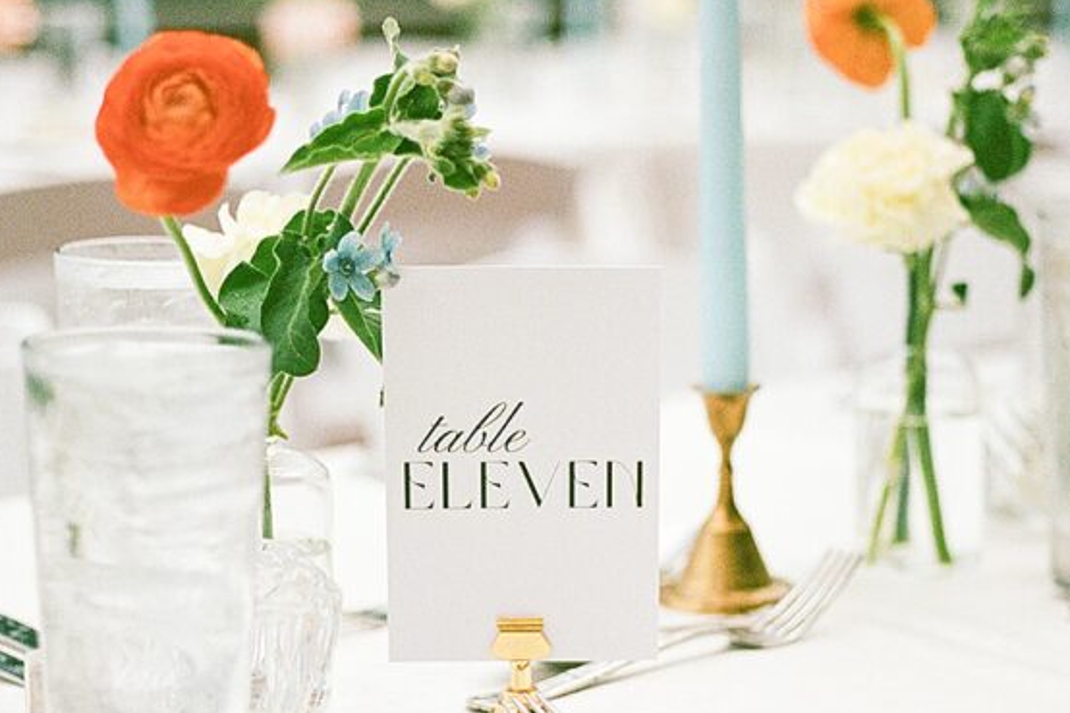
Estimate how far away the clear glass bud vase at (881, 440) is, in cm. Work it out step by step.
Endpoints: (901, 351), (911, 566)
True span ≈ 12.3 cm
Span in pixels = sqrt((911 - 901)^2 + (566 - 351)^2) = 215 px
Focal length ≈ 1960 px
Depth = focal length * true span / span in pixels = 1960 * 12.3 / 215 = 112.1 cm
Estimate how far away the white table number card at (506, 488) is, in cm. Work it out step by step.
Endpoints: (550, 266), (550, 662)
True span ≈ 17.1 cm
Span in pixels = 662 - 266 = 396 px
Depth = focal length * true span / span in pixels = 1960 * 17.1 / 396 = 84.6 cm
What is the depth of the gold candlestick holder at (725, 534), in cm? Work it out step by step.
Endpoints: (708, 391), (743, 616)
True span ≈ 11.8 cm
Span in pixels = sqrt((743 - 708)^2 + (616 - 391)^2) = 228 px
Depth = focal length * true span / span in pixels = 1960 * 11.8 / 228 = 101.4 cm
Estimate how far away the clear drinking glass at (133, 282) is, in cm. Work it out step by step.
Endpoints: (53, 317), (211, 316)
True span ≈ 7.0 cm
Span in pixels = sqrt((211 - 53)^2 + (317 - 316)^2) = 158 px
Depth = focal length * true span / span in pixels = 1960 * 7.0 / 158 = 86.8 cm
